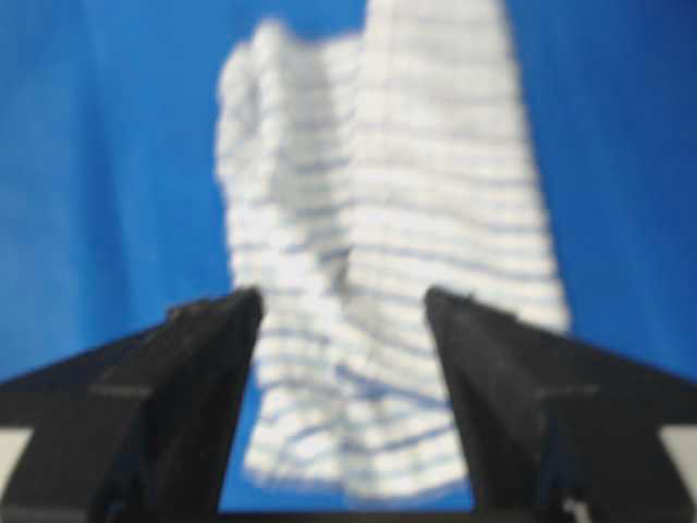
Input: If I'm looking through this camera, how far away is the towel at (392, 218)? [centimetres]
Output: 40.2 centimetres.
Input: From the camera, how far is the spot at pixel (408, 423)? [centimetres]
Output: 36.2 centimetres.
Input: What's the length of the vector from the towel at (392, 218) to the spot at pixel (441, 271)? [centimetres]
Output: 4.2 centimetres.
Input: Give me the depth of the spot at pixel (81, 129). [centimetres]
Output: 42.2 centimetres.
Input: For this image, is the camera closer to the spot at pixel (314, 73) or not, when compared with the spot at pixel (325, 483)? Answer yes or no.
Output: No.
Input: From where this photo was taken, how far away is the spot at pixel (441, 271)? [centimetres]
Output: 39.0 centimetres.
